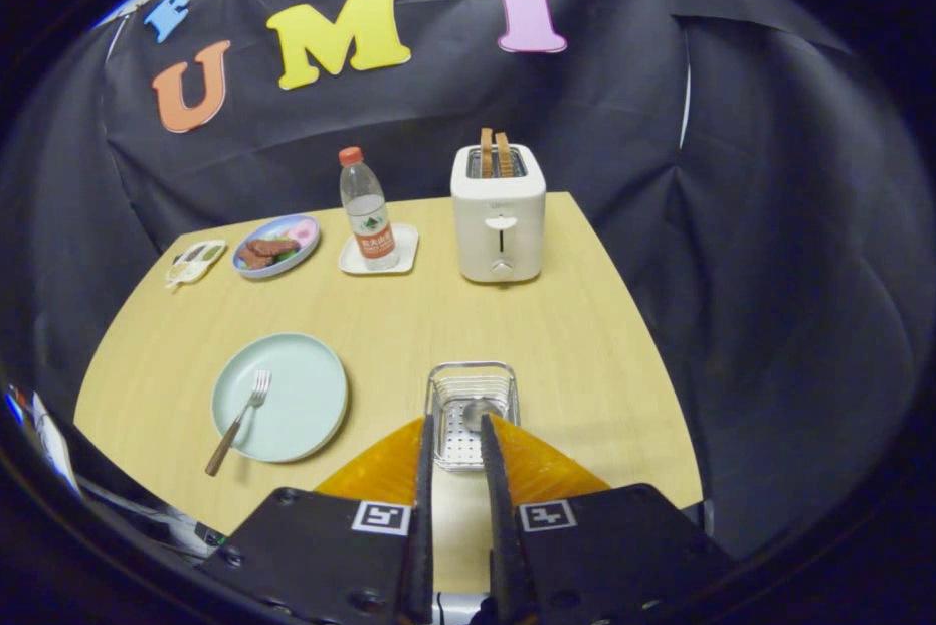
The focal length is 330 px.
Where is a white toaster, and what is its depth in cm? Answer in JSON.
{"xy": [496, 200], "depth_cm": 37.9}
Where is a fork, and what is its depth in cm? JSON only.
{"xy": [263, 374], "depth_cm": 36.6}
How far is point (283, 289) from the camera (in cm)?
51.5
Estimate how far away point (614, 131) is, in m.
0.68
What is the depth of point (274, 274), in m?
0.54
